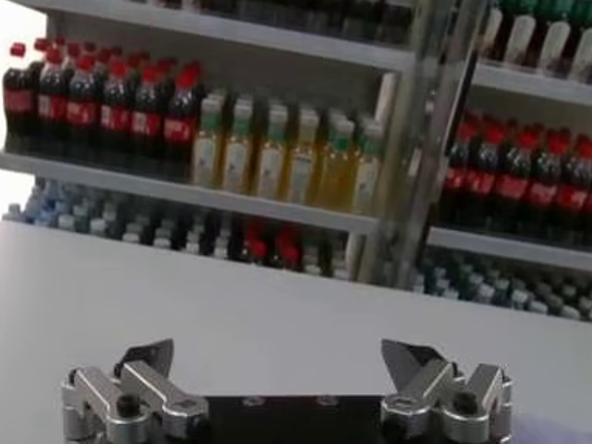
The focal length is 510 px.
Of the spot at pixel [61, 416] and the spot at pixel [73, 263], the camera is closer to the spot at pixel [61, 416].
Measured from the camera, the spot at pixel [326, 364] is 0.47 m away.
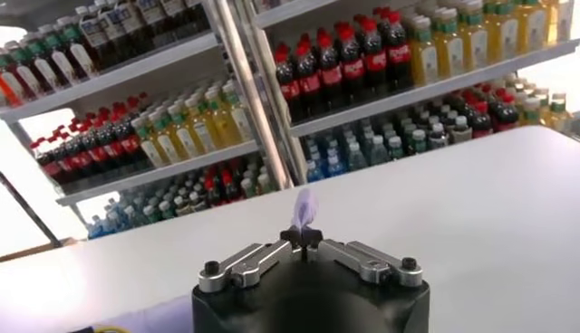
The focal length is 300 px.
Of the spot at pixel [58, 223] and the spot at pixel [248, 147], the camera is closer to the spot at pixel [248, 147].
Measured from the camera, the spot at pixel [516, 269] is 0.26 m away.
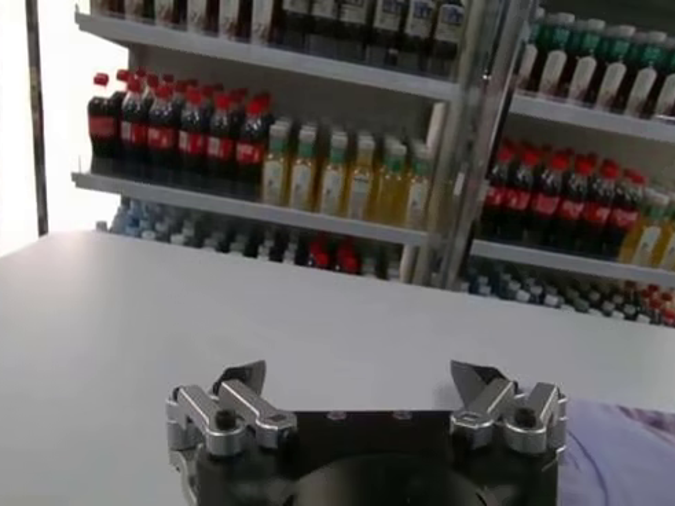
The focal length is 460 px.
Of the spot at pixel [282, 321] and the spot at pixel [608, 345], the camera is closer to the spot at pixel [282, 321].
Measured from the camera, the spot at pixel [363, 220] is 1.16 m away.
